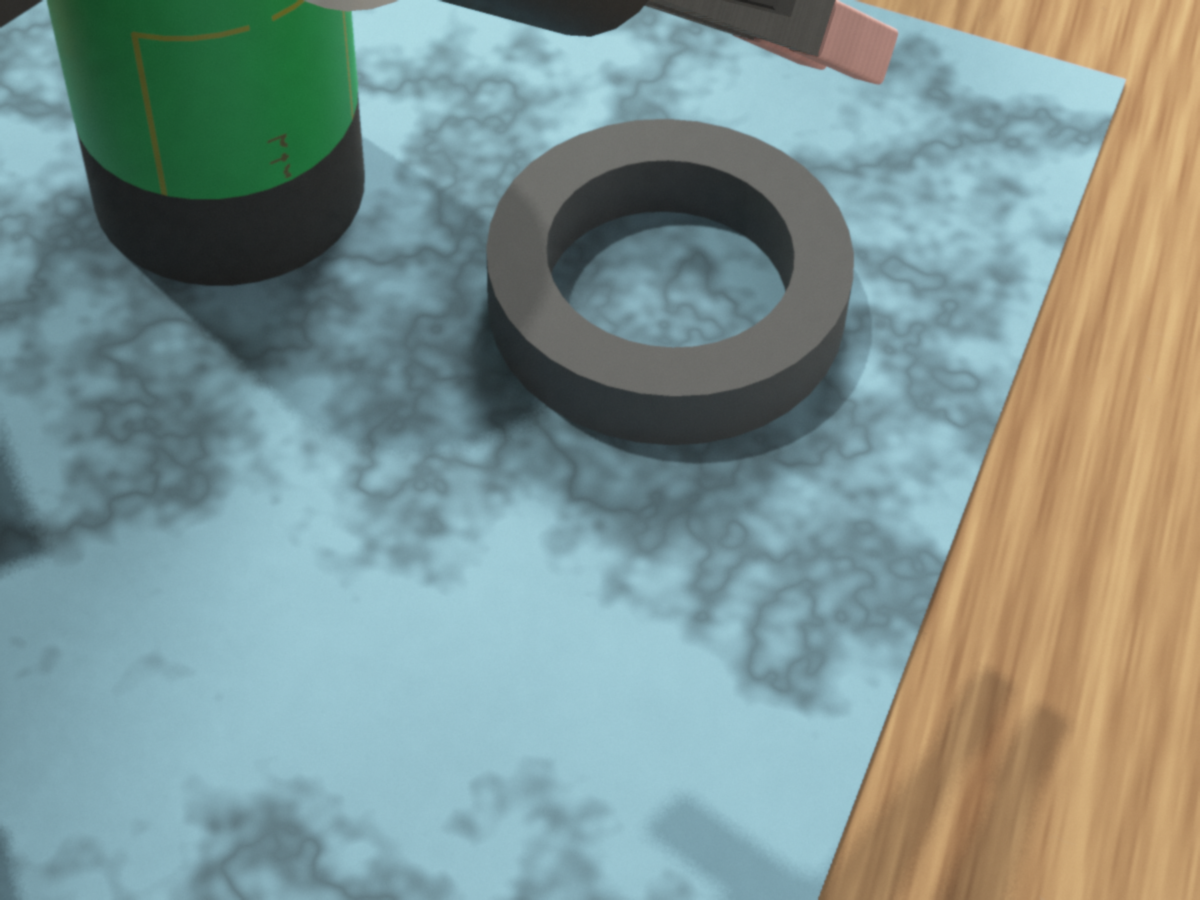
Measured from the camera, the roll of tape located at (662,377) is 65.6 cm away.
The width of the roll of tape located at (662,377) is 11.1 cm.
